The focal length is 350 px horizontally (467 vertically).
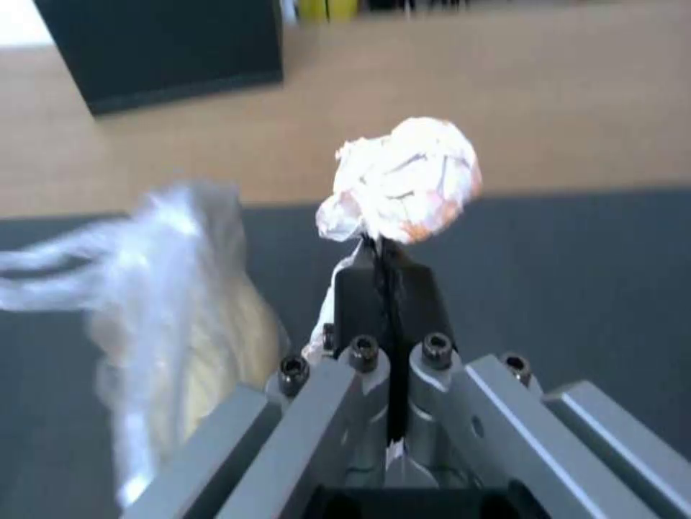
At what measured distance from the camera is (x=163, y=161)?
12.37 inches

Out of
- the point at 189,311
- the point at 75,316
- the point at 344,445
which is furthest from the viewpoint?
the point at 75,316

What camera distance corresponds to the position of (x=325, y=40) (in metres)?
0.423

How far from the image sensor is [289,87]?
36.9cm

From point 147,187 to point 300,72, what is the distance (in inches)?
7.18

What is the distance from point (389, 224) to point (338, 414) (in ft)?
0.199

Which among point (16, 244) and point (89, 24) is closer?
point (16, 244)

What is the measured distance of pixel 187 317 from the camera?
0.114m

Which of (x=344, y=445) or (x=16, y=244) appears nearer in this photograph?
(x=344, y=445)

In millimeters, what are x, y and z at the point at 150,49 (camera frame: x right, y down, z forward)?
(-187, -153, 338)

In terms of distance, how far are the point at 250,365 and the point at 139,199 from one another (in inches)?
7.77

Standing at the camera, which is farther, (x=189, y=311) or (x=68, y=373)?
(x=68, y=373)

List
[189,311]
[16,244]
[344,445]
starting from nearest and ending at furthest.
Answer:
[344,445] < [189,311] < [16,244]

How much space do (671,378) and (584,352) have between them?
4.2 centimetres

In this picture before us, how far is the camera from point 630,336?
20.1cm

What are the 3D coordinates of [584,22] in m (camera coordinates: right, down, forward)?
(0.284, -0.212, 0.413)

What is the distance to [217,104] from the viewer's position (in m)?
0.360

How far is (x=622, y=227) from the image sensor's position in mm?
243

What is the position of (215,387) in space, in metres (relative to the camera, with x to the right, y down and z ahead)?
(-0.046, 0.033, 0.124)

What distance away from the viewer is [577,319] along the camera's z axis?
0.682 feet

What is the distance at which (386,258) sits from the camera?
4.90 inches

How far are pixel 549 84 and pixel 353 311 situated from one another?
1.129ft

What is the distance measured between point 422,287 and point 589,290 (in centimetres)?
16.5
